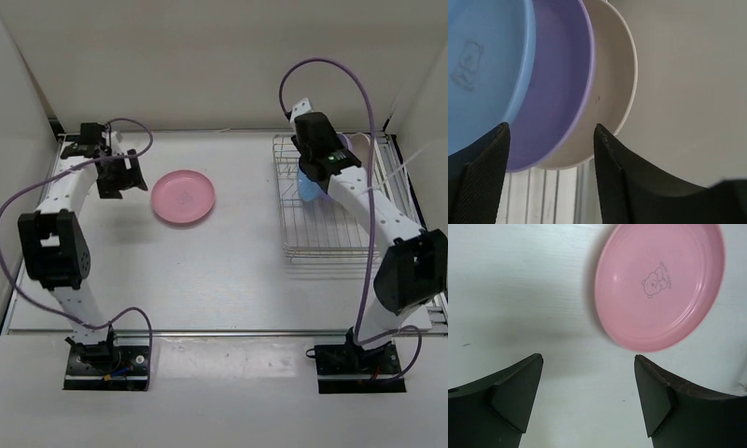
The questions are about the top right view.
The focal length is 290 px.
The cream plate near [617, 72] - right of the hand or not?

Yep.

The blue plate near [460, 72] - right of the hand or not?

Nope.

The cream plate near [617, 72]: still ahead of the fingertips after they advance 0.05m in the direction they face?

Yep.

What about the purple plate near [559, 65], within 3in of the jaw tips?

Nope.

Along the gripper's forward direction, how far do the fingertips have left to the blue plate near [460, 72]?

~0.10m.

